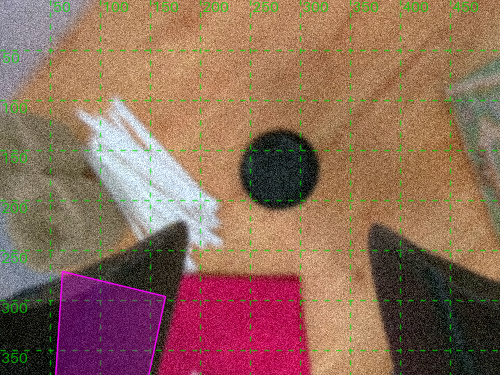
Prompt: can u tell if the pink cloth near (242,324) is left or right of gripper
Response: left

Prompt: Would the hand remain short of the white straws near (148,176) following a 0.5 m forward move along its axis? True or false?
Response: False

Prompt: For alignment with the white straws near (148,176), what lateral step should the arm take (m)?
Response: 0.195 to the left

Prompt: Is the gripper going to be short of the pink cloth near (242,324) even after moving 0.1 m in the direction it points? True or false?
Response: False

